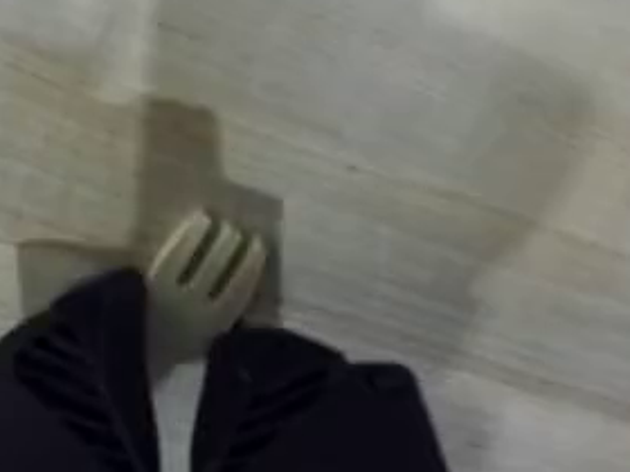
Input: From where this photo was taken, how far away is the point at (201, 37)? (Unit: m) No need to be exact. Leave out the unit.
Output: 0.18
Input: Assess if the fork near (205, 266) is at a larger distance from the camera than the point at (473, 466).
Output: no
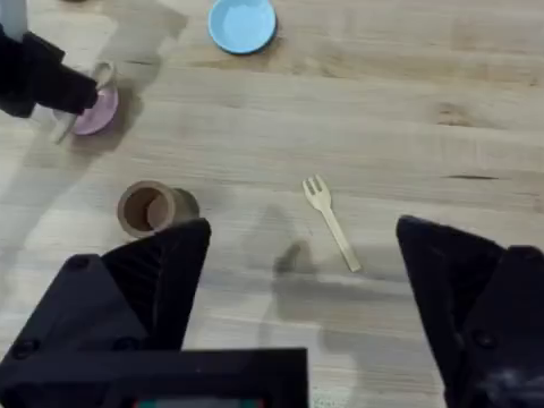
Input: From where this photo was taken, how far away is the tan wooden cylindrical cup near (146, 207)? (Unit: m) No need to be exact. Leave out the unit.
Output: 0.44
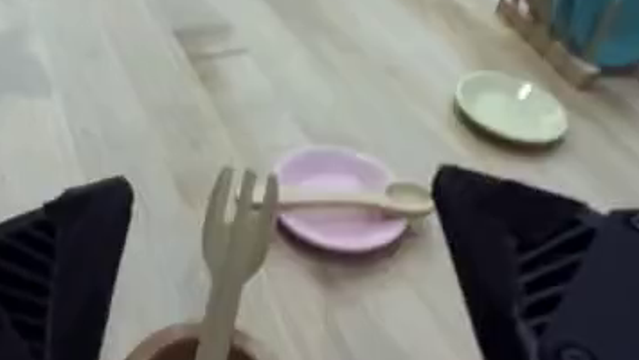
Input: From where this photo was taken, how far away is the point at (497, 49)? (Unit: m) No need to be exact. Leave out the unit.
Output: 0.55
